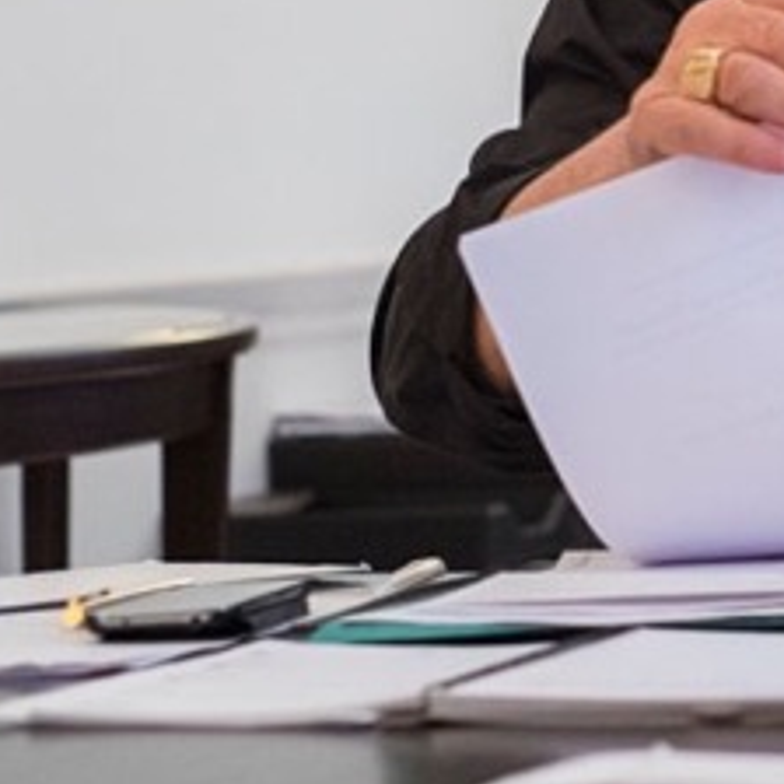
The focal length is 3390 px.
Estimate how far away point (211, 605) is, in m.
1.559
